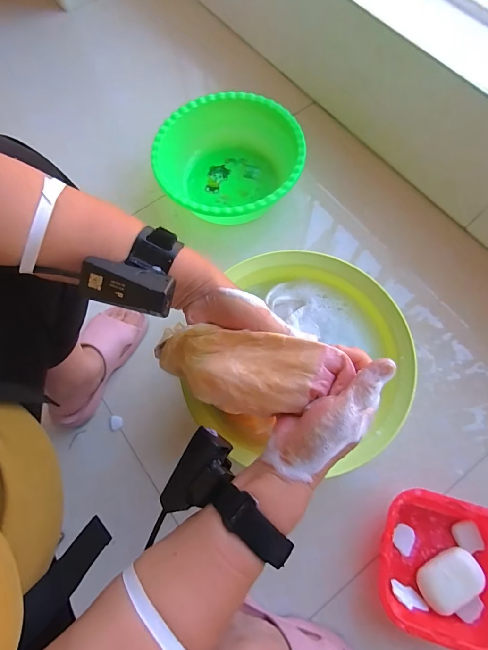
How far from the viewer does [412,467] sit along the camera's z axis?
583 mm

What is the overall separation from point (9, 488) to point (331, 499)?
0.499 metres

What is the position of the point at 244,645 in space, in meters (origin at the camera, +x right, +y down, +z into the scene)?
(0.001, 0.398, 0.422)

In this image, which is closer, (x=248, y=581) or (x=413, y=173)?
(x=248, y=581)

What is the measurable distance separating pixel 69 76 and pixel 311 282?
1.256m

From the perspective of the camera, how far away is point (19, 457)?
0.288 metres

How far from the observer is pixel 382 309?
548 millimetres

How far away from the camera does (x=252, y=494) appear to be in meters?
0.263

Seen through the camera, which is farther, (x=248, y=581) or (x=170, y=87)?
(x=170, y=87)

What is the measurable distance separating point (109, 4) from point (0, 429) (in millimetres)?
1295

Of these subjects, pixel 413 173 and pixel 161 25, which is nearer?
pixel 413 173

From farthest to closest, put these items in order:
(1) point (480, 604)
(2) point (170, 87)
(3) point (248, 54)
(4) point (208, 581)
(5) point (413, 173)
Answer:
1. (2) point (170, 87)
2. (3) point (248, 54)
3. (5) point (413, 173)
4. (1) point (480, 604)
5. (4) point (208, 581)

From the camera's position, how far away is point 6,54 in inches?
45.72

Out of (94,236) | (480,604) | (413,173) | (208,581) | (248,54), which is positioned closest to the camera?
(208,581)

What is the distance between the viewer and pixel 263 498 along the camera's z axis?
0.853 ft

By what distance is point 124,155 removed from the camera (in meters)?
1.374

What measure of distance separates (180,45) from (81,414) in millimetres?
1146

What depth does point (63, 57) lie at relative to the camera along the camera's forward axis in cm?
116.2

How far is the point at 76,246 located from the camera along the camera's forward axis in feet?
0.880

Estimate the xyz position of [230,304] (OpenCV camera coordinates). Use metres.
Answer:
(-0.012, -0.019, 0.304)

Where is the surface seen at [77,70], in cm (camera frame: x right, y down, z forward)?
(-58.2, -89.1, 119.1)

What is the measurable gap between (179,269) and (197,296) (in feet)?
0.097

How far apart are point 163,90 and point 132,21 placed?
0.629 feet
